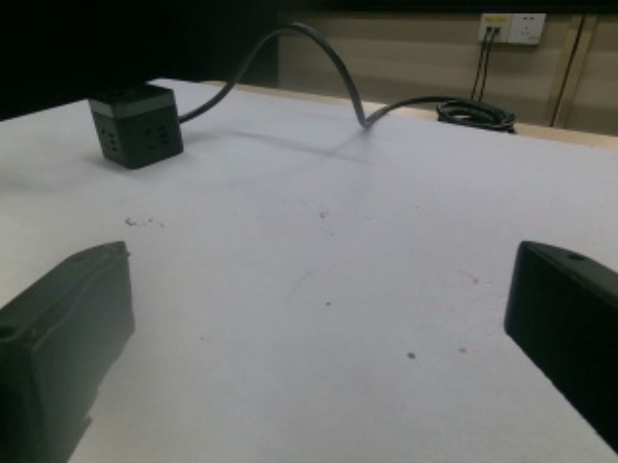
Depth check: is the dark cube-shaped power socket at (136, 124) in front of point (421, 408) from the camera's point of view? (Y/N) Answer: N
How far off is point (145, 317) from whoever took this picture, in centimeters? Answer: Its depth is about 20.0 cm.
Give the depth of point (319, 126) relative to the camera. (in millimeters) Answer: 435 mm, roughly.
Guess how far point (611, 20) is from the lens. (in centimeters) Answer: Point (611, 20) sits about 119.8 cm away.
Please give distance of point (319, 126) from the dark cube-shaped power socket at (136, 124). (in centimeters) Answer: It's about 18.3 cm.
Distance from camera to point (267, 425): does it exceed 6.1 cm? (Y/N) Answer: Y
